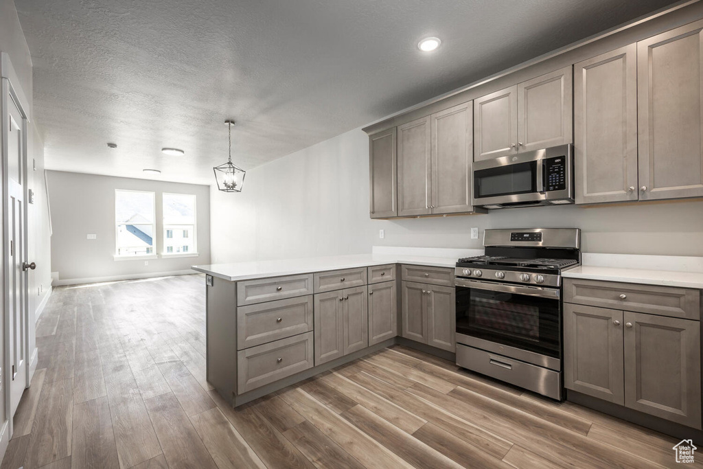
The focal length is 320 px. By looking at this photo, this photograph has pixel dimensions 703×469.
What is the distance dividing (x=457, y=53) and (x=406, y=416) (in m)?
2.76

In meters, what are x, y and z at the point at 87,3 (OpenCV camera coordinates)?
(-1.67, -1.47, 2.01)

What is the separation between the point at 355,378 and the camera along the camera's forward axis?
257cm

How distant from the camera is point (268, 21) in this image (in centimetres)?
220

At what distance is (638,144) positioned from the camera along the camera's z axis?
6.59 feet

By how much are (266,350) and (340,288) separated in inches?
30.8

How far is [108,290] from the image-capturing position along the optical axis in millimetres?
6543

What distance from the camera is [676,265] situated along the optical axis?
210cm

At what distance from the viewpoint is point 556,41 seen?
2480 millimetres

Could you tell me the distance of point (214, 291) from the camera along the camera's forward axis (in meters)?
2.41

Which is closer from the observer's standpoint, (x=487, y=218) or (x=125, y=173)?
(x=487, y=218)

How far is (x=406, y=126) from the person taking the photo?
11.0 feet

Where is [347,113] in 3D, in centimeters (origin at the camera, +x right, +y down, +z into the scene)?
(-5, -147, 385)

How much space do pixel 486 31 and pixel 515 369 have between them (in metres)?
2.49

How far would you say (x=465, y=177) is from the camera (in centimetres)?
287

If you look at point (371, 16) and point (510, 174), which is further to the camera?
point (510, 174)

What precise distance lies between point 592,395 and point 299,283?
2105 millimetres

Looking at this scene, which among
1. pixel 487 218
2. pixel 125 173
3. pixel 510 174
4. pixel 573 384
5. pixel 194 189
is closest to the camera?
pixel 573 384

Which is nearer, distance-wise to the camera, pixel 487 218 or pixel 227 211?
pixel 487 218

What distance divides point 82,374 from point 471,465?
10.1 ft

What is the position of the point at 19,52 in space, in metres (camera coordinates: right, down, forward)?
(-2.30, -1.26, 2.20)

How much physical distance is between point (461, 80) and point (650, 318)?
244 cm

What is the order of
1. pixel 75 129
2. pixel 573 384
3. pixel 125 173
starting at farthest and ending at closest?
pixel 125 173 → pixel 75 129 → pixel 573 384
